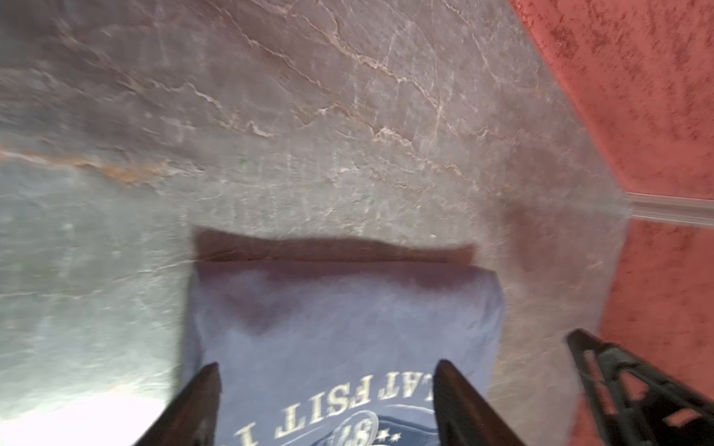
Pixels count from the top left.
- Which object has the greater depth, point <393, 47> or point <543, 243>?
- Point <543, 243>.
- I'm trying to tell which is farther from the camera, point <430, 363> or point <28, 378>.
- Point <430, 363>.
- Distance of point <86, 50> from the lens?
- 115 mm.
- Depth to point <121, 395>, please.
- 147 mm.
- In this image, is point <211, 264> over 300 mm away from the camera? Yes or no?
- No.
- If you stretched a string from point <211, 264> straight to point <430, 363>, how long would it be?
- 174 mm.
